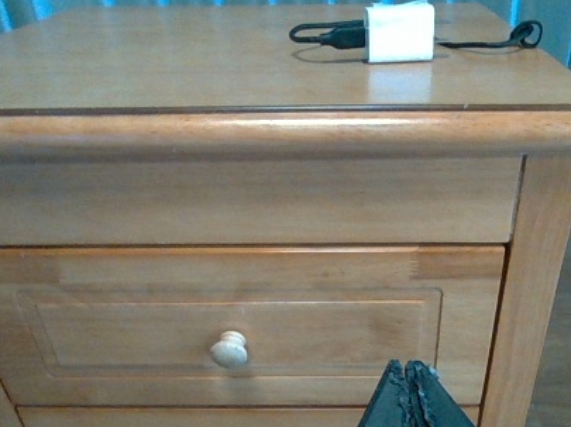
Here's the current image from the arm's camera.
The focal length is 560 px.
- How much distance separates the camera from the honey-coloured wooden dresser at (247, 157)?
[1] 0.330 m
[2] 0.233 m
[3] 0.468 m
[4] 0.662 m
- 1
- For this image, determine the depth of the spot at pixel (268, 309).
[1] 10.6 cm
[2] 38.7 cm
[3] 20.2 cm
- 2
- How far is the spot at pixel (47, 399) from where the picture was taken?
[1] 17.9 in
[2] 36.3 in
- 1
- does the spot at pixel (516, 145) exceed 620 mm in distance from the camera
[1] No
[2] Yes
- 1
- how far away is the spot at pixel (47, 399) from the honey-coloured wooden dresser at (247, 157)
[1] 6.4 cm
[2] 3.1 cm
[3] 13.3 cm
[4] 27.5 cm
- 4
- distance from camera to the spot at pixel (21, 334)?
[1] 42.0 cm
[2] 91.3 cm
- 1
